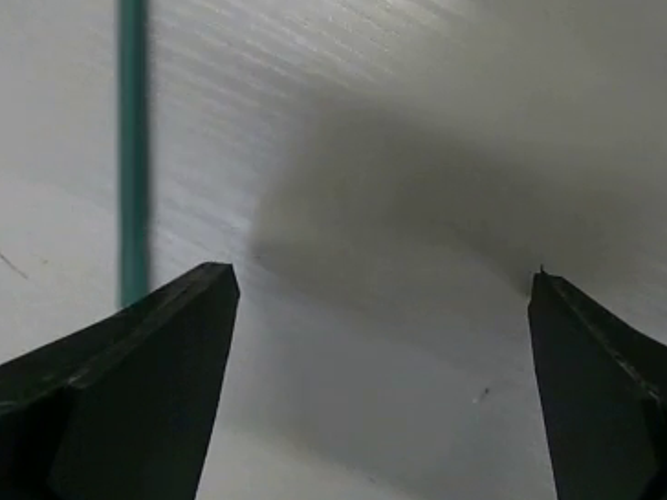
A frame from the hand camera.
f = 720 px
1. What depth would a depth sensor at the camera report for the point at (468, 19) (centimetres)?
Roughly 13.3 centimetres.
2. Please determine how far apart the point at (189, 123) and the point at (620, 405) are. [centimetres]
It comes to 10.6 centimetres.
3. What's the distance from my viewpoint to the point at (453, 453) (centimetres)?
I'd say 17.2 centimetres.
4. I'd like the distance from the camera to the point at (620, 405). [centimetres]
Approximately 8.3 centimetres.
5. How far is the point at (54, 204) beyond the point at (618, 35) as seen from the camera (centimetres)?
4.2 centimetres, approximately.
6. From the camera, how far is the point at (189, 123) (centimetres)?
Approximately 15.4 centimetres.
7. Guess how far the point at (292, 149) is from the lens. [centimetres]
15.2 centimetres.
